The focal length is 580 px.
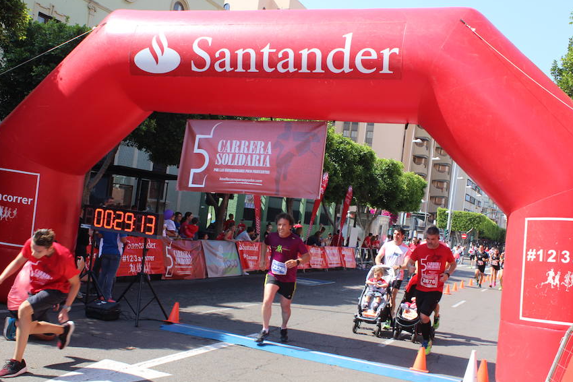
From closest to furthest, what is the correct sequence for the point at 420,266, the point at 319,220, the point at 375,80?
the point at 375,80 → the point at 420,266 → the point at 319,220

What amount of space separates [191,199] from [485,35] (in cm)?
2378

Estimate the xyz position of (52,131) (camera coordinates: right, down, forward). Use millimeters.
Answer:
(-3442, -874, 8605)

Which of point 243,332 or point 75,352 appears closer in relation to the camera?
point 75,352

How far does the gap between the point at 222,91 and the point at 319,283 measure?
38.0 ft

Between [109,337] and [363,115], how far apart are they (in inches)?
173

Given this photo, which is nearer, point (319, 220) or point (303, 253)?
point (303, 253)

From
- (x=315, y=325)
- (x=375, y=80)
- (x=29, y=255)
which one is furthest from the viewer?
(x=315, y=325)

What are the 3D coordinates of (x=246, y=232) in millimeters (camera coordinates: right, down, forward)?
(-1337, 1393, 19451)

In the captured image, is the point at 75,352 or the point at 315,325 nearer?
the point at 75,352

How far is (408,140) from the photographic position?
79.1 metres

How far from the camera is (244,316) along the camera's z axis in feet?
34.0

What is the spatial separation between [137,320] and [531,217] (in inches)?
214

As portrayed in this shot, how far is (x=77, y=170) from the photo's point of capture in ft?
30.0

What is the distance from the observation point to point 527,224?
6252 millimetres

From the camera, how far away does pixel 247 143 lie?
894cm

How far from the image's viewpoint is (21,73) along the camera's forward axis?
12.5 metres

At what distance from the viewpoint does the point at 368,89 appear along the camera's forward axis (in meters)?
7.34

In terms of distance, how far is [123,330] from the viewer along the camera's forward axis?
8.03m

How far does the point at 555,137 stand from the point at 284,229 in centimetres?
355

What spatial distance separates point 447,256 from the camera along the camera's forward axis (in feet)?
28.0

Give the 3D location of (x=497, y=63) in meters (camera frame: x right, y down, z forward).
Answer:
(2.37, -1.43, 6.53)

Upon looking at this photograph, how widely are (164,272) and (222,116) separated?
432cm
